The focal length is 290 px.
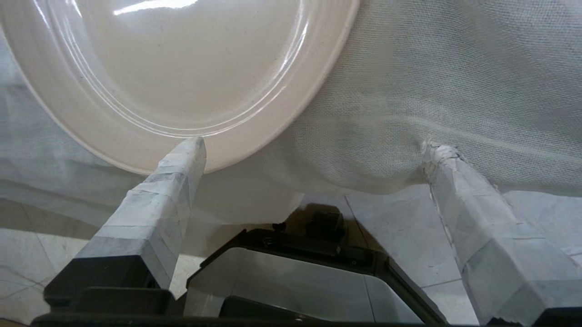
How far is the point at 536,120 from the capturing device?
114 millimetres

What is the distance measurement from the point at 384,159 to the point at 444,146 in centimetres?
2.8

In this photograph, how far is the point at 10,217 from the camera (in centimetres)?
105.4

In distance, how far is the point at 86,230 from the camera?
3.064 feet

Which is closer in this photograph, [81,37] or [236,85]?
[236,85]

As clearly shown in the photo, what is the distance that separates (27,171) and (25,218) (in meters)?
1.115

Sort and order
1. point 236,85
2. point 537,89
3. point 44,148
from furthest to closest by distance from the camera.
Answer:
point 44,148
point 236,85
point 537,89

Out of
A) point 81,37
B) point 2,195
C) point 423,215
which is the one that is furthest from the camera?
point 423,215

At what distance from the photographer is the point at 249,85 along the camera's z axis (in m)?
0.143

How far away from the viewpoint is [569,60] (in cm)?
10.1

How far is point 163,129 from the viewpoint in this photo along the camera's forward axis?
0.529 ft

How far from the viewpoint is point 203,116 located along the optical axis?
155 millimetres

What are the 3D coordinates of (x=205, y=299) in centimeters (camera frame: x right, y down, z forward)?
(-14.9, 23.1, 49.4)

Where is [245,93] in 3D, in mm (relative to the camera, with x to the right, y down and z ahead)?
(-24, -35, 144)

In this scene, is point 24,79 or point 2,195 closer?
point 24,79

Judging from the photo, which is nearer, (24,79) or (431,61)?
(431,61)

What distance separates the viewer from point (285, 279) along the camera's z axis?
43.5cm

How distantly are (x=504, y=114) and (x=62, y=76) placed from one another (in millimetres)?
231

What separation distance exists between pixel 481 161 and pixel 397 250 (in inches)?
21.16

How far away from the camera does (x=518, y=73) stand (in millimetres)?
108

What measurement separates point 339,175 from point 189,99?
90mm

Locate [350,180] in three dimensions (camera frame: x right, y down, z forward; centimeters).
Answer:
(3.1, 0.8, 15.7)

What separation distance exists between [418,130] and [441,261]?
1.846ft
